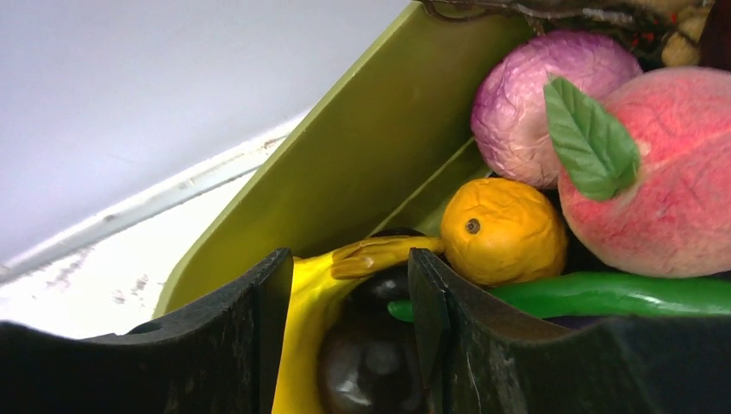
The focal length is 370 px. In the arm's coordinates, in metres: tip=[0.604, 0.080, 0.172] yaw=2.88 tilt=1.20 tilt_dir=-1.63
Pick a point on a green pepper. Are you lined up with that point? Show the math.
Green pepper: at (582, 293)
Going straight down, the gripper lands at: (360, 258)
Offset right in the image: about 0.081 m
Offset up in the image: about -0.016 m
Image right, in the arm's axes = (cos(yaw), sin(yaw)) = (cos(2.88), sin(2.88)) = (-0.966, 0.259)
Image up, in the arm's axes = (-sin(yaw), cos(yaw)) = (-0.259, -0.966)
Move = offset right * image right + offset up * image up = 0.081 * (-0.966, 0.259) + (-0.016) * (-0.259, -0.966) = (-0.074, 0.036) m
Target = tip + move = (0.604, 0.080) + (-0.074, 0.036) = (0.530, 0.116) m
Distance to move = sqrt((-0.074)^2 + 0.036^2) = 0.082 m
Lined up (within 0.02 m)? 0.082 >= 0.02, so no
